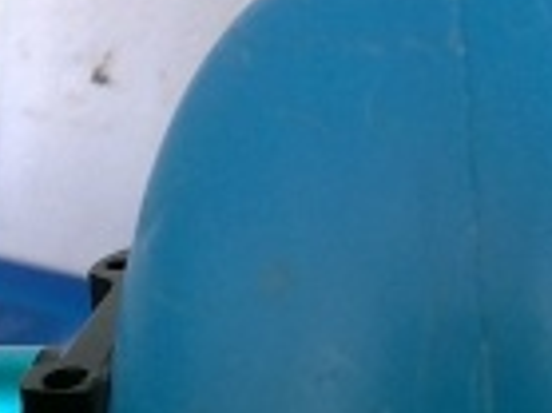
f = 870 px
Between the bottle at pixel column 458, row 347 and pixel column 260, row 407, the distance is 16 mm.
The depth of the bottle at pixel column 458, row 347 is 64 mm.
From where the picture was taken, pixel column 323, row 45 is about 77 mm away.
